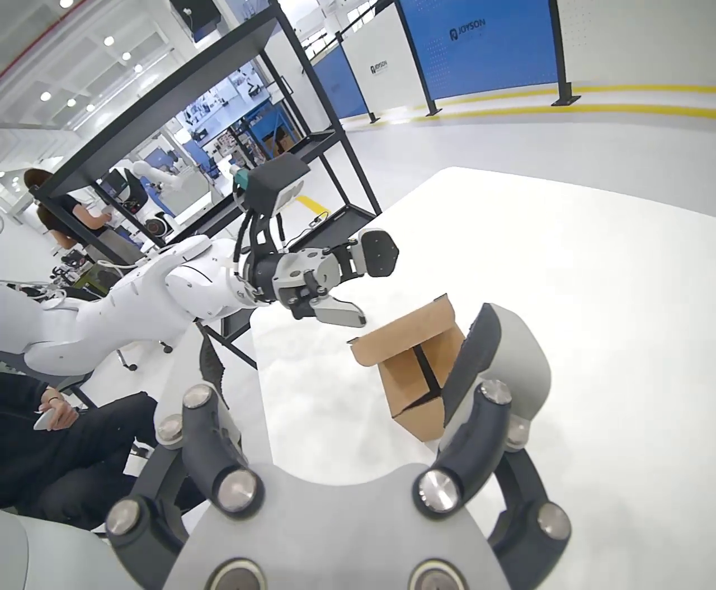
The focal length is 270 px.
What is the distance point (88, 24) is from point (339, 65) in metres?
4.433

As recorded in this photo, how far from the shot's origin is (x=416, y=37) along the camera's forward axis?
7.018 feet

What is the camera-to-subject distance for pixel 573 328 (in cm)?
27.2

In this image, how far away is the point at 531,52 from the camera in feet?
5.379

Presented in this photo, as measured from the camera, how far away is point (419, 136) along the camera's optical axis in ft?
8.146

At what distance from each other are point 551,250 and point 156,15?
6326 millimetres

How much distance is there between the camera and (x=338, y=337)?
0.438 m

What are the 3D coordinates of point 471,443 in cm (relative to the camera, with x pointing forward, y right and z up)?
(6.7, 3.2, -3.8)

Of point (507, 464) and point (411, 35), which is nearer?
point (507, 464)

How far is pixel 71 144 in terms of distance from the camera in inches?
170.50

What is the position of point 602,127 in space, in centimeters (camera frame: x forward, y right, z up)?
(136.0, 146.7, 95.2)

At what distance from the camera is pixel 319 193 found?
2.518m

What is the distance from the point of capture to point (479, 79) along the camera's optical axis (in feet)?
6.646

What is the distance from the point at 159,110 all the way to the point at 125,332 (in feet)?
2.138

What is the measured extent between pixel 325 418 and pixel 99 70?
689.6cm

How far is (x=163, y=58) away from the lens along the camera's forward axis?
419.0 cm

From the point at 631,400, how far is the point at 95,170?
3.978 feet

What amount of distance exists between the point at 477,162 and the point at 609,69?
3.103ft

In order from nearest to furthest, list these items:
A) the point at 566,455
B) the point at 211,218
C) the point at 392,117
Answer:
1. the point at 566,455
2. the point at 211,218
3. the point at 392,117

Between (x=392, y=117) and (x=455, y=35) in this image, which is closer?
(x=455, y=35)

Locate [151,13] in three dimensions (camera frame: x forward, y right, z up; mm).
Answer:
(3720, -2973, 4401)

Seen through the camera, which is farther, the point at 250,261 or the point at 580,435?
the point at 250,261

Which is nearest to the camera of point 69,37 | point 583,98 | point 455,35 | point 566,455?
point 566,455
